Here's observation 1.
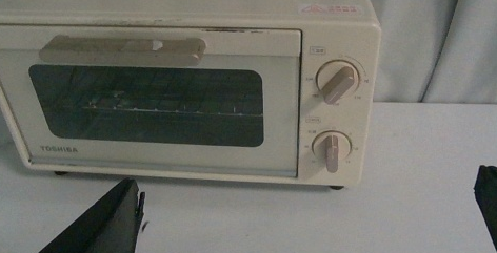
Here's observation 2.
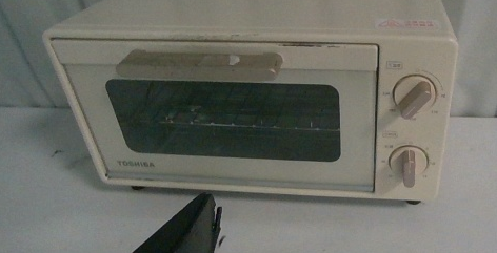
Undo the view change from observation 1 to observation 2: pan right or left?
right
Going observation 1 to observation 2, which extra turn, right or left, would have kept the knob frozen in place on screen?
right
